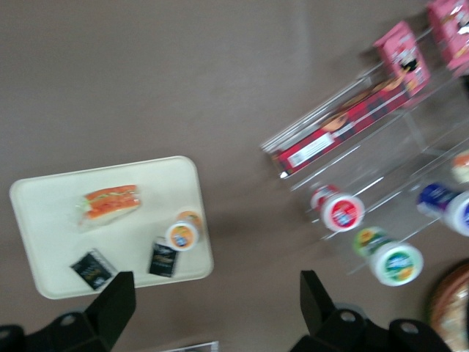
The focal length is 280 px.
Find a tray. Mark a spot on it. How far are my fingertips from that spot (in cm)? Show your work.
Where the fingertips would meet: pixel (220, 273), depth ~ 15.5 cm
Tray: pixel (45, 201), depth ~ 57.8 cm
Ahead = object depth - fingertip depth = 57.8 - 15.5 = 42.3 cm
Right of the fingertips ~ -38.8 cm
Down from the fingertips ~ -0.2 cm
Total distance = sqrt(ahead**2 + right**2 + down**2) = sqrt(42.3**2 + (-38.8)**2 + (-0.2)**2) = 57.4 cm
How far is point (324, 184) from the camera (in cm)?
58.0
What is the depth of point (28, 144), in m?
0.559
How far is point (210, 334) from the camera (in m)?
0.636
